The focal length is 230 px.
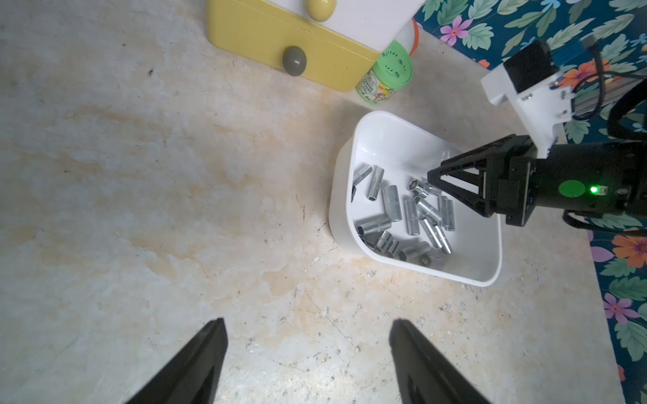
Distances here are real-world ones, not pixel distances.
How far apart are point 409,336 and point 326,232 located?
196mm

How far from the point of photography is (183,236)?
0.218 meters

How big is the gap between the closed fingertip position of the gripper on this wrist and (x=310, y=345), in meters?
0.177

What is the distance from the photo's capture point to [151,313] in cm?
19.7

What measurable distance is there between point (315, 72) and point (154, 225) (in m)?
0.247

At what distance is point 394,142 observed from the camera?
12.12 inches

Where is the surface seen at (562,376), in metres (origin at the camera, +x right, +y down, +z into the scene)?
(0.446, 0.292, 0.405)

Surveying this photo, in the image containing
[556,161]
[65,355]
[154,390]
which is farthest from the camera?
[556,161]

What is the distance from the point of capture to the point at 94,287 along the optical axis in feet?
0.610

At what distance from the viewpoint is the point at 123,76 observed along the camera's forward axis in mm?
225

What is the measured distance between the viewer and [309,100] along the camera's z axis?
30.6cm

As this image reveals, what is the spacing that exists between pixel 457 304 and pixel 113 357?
0.411m

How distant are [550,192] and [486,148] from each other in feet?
0.222

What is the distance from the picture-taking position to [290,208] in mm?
266

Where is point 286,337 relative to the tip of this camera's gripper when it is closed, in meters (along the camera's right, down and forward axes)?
(-0.029, 0.082, 0.142)

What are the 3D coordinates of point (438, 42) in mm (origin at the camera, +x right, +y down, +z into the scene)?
(260, -314, 471)

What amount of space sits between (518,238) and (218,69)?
22.73 inches

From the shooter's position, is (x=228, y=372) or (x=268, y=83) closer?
(x=228, y=372)

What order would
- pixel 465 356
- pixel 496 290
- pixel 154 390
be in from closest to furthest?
pixel 154 390 → pixel 465 356 → pixel 496 290

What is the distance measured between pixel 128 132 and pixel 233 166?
98 mm

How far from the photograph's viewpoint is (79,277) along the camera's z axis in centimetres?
18.4

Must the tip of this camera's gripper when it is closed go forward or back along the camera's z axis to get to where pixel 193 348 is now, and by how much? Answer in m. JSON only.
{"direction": "back", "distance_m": 0.021}

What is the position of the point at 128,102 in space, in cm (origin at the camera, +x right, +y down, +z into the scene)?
(-18.2, -9.3, 22.2)

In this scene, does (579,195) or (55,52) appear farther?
(55,52)

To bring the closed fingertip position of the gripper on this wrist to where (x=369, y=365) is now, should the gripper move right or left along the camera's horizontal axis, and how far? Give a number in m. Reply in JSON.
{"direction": "right", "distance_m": 0.065}

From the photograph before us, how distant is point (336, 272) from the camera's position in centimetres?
27.3

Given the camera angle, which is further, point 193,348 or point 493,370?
point 493,370
